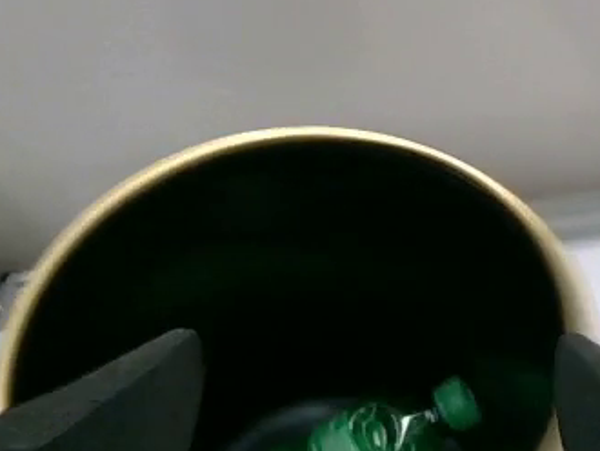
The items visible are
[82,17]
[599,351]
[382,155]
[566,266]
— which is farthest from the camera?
[82,17]

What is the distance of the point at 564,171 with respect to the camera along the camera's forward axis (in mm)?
652

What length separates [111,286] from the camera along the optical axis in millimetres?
329

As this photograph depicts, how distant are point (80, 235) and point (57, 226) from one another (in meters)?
0.367

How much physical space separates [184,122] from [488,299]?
0.332 metres

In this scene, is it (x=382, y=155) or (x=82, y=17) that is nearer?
(x=382, y=155)

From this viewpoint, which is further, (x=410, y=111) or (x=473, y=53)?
(x=410, y=111)

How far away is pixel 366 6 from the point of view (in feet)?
1.709

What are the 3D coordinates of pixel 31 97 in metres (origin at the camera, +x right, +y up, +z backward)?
(-0.195, 0.094, -0.562)

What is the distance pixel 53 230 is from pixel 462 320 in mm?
425

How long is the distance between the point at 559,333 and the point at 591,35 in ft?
1.216

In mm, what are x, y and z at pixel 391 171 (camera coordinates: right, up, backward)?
(43, 24, -327)

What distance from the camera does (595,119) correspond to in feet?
2.003

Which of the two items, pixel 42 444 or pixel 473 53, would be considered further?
pixel 473 53

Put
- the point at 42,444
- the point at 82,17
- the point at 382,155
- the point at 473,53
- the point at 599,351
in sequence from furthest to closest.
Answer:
the point at 473,53, the point at 82,17, the point at 382,155, the point at 599,351, the point at 42,444

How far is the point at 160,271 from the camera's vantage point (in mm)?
350

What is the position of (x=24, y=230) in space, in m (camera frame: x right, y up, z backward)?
(-0.236, -0.005, -0.660)

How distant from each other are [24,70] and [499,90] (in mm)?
361

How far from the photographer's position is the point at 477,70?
0.566 metres

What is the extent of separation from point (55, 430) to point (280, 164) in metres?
0.250

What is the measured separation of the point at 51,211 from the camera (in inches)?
25.49

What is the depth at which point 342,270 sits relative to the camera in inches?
15.08

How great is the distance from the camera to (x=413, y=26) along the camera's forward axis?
535mm
